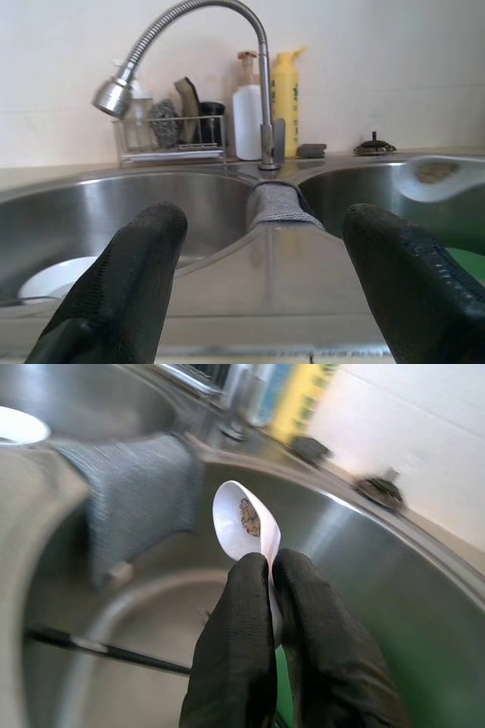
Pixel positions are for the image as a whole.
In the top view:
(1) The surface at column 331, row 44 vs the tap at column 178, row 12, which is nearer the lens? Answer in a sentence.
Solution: Of the two, the surface at column 331, row 44 and the tap at column 178, row 12, the one nearest the camera is the tap at column 178, row 12.
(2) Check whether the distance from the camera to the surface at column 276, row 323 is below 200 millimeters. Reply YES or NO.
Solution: YES.
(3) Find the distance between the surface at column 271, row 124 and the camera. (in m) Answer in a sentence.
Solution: The surface at column 271, row 124 sits 0.501 meters from the camera.
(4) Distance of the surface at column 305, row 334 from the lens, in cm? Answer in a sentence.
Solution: The camera is separated from the surface at column 305, row 334 by 14.3 centimeters.
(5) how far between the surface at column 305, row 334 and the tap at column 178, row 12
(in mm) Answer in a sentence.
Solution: As the crow flies, the surface at column 305, row 334 to the tap at column 178, row 12 is 406 millimeters.
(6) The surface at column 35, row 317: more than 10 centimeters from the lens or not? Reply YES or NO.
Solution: YES.
